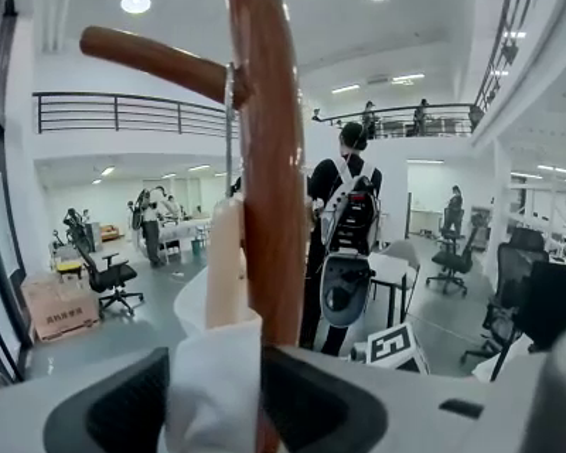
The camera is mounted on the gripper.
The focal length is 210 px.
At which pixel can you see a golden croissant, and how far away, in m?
The camera can't see the golden croissant from here.
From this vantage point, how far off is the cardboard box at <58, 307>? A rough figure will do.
1.3 meters or so.
